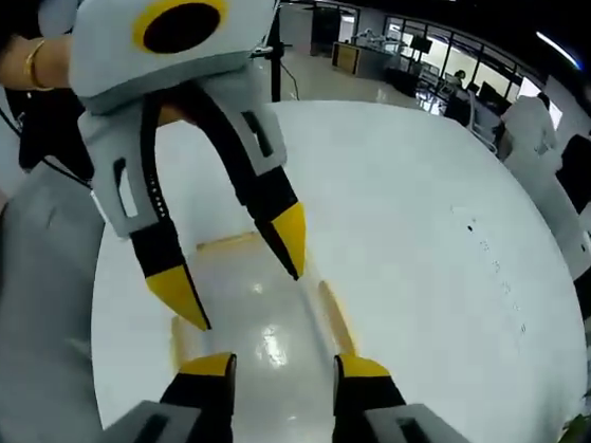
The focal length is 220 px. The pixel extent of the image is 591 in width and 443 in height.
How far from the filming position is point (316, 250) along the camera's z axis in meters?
0.26

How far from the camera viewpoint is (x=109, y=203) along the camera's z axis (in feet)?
0.24

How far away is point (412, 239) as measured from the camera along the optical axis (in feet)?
0.90

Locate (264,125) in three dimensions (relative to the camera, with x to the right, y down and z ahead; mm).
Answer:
(-15, -51, 108)

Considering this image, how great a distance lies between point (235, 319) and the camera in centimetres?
19.7

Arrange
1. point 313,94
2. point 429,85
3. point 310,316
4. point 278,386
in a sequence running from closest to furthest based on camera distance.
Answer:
point 278,386
point 310,316
point 313,94
point 429,85

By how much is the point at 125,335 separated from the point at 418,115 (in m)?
0.91

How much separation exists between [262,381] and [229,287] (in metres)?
0.10

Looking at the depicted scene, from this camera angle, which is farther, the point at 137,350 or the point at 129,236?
the point at 137,350

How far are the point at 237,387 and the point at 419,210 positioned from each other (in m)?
0.34

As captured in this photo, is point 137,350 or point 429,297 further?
point 429,297

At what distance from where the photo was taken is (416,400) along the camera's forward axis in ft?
0.48

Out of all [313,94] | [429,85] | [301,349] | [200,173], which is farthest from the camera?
[429,85]

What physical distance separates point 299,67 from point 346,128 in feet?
13.81

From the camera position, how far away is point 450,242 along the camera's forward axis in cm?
27.8

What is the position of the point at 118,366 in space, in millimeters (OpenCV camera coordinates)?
(-189, 149, 143)

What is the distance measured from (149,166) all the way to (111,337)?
22.1cm

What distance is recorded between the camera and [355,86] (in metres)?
2.99

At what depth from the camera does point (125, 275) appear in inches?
8.38

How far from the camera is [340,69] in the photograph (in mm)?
3758

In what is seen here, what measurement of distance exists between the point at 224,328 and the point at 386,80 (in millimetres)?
4902

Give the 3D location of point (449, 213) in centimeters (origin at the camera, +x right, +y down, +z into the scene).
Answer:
(26.7, -2.3, 32.0)

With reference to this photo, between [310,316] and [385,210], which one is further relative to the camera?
[385,210]
